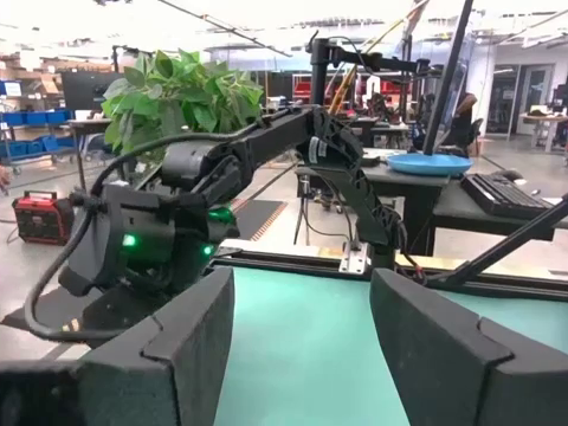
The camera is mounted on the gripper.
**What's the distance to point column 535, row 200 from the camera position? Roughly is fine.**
Approx. 4ft.

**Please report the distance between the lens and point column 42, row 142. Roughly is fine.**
Approx. 16ft.

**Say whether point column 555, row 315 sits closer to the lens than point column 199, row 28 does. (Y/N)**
Y.

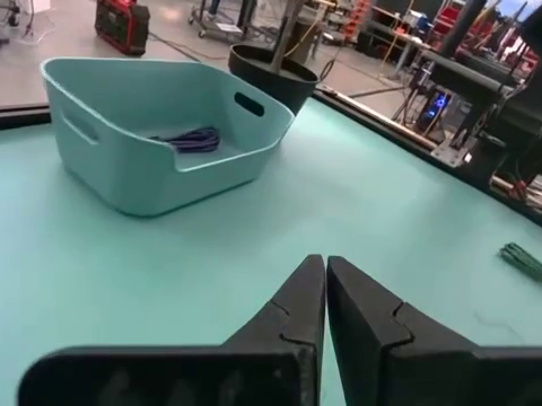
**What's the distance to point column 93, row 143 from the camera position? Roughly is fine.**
Approx. 1ft.

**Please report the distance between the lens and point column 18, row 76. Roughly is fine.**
Approx. 7ft.

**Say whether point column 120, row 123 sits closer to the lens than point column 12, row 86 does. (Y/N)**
Y.

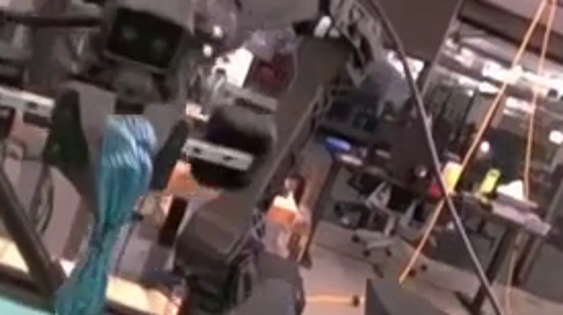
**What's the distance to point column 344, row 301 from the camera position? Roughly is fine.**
Approx. 12ft.

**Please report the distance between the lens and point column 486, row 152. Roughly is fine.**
Approx. 16ft.

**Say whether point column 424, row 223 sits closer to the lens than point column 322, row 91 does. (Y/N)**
N.

